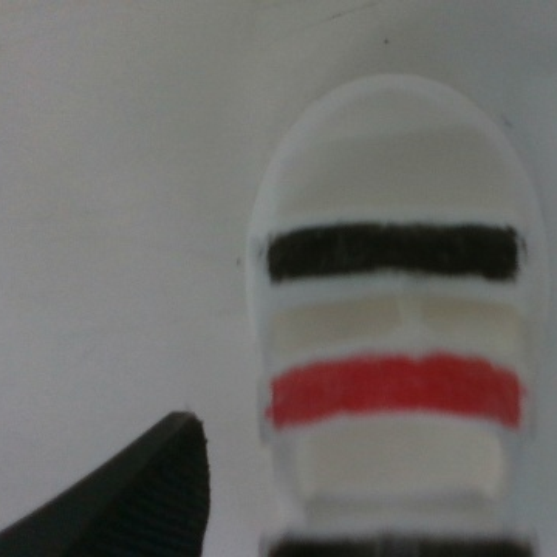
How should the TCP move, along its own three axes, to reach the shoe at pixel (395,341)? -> 3 millimeters left / 27 millimeters up / 6 millimeters back
